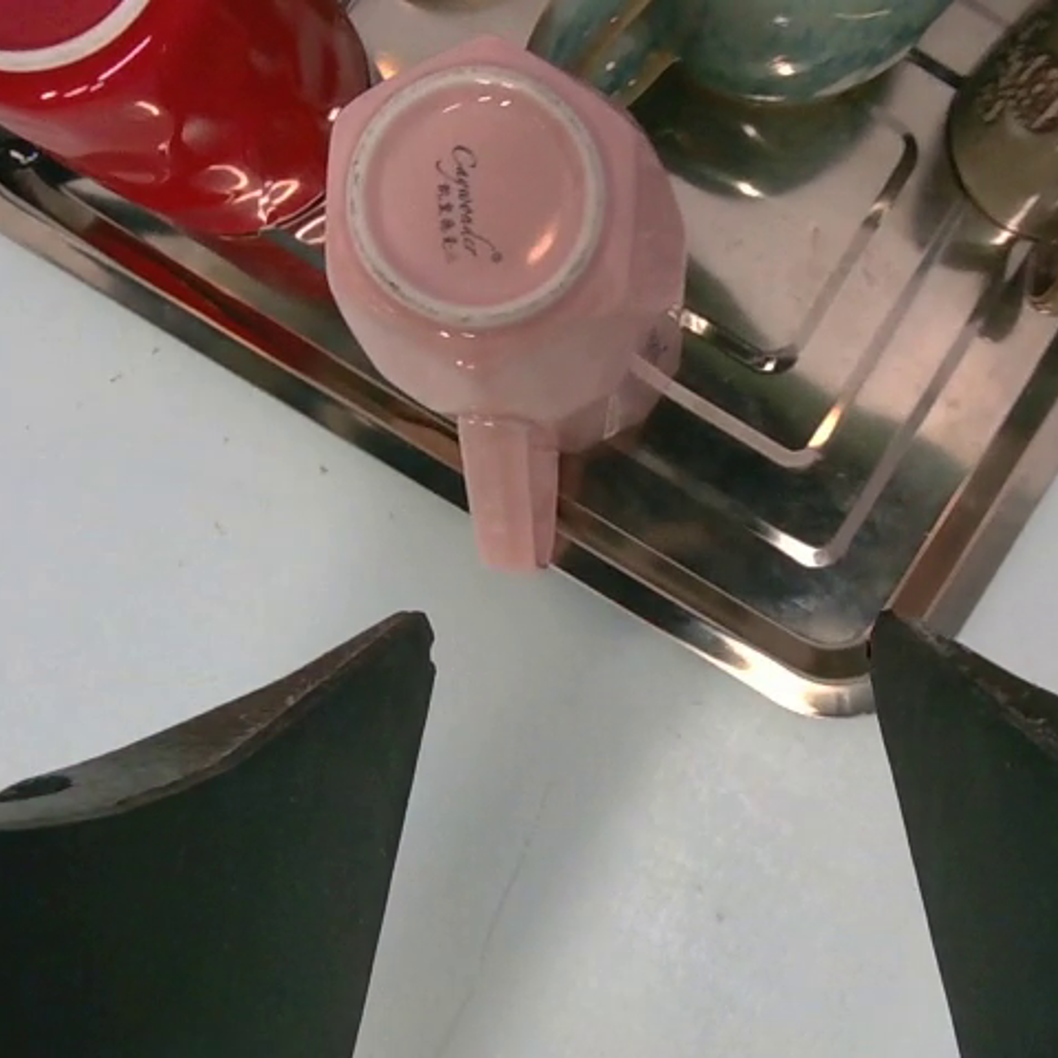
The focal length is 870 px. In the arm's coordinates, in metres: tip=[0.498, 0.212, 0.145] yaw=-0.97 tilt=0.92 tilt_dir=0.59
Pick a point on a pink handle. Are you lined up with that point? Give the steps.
Pink handle: pixel (510, 457)
Where the gripper would land if it went straight down: (651, 600)
Offset right in the picture ≈ -0.031 m
Offset up in the picture ≈ 0.036 m
Picture right, in the arm's axes = (cos(yaw), sin(yaw)) = (cos(-0.97), sin(-0.97)) = (0.565, -0.825)
Picture up, in the arm's axes = (-sin(yaw), cos(yaw)) = (0.825, 0.565)
Move = offset right × picture right + offset up × picture up = -0.031 × (0.565, -0.825) + 0.036 × (0.825, 0.565) = (0.012, 0.046) m
Goal = tip + move = (0.498, 0.212) + (0.012, 0.046) = (0.510, 0.258) m
Distance to move = √(0.012² + 0.046²) = 0.048 m
Lined up (within 0.02 m)? 0.048 ≥ 0.02, so no
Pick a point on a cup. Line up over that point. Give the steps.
Cup: pixel (505, 230)
Where the gripper would land if it went straight down: (651, 600)
Offset right in the picture ≈ -0.027 m
Offset up in the picture ≈ 0.074 m
Picture right, in the arm's axes = (cos(yaw), sin(yaw)) = (cos(-0.97), sin(-0.97)) = (0.565, -0.825)
Picture up, in the arm's axes = (-sin(yaw), cos(yaw)) = (0.825, 0.565)
Move = offset right × picture right + offset up × picture up = -0.027 × (0.565, -0.825) + 0.074 × (0.825, 0.565) = (0.046, 0.064) m
Goal = tip + move = (0.498, 0.212) + (0.046, 0.064) = (0.544, 0.276) m
Distance to move = √(0.046² + 0.064²) = 0.079 m
Lined up before the move (within 0.02 m)? 0.079 ≥ 0.02, so no
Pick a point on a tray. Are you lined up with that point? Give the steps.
Tray: pixel (873, 413)
Where the gripper would land if it went straight down: (651, 600)
Offset right in the picture ≈ 0.070 m
Offset up in the picture ≈ 0.058 m
Picture right, in the arm's axes = (cos(yaw), sin(yaw)) = (cos(-0.97), sin(-0.97)) = (0.565, -0.825)
Picture up, in the arm's axes = (-sin(yaw), cos(yaw)) = (0.825, 0.565)
Move = offset right × picture right + offset up × picture up = 0.070 × (0.565, -0.825) + 0.058 × (0.825, 0.565) = (0.087, -0.025) m
Goal = tip + move = (0.498, 0.212) + (0.087, -0.025) = (0.585, 0.187) m
Distance to move = √(0.087² + (-0.025)²) = 0.091 m
Lined up (within 0.02 m)? 0.091 ≥ 0.02, so no
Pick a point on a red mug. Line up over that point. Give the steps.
Red mug: pixel (197, 109)
Where the gripper would land if it went straight down: (651, 600)
Offset right in the picture ≈ -0.109 m
Offset up in the picture ≈ 0.122 m
Picture right, in the arm's axes = (cos(yaw), sin(yaw)) = (cos(-0.97), sin(-0.97)) = (0.565, -0.825)
Picture up, in the arm's axes = (-sin(yaw), cos(yaw)) = (0.825, 0.565)
Move = offset right × picture right + offset up × picture up = -0.109 × (0.565, -0.825) + 0.122 × (0.825, 0.565) = (0.039, 0.159) m
Goal = tip + move = (0.498, 0.212) + (0.039, 0.159) = (0.537, 0.371) m
Distance to move = √(0.039² + 0.159²) = 0.164 m
Lined up before the move (within 0.02 m)? 0.164 ≥ 0.02, so no
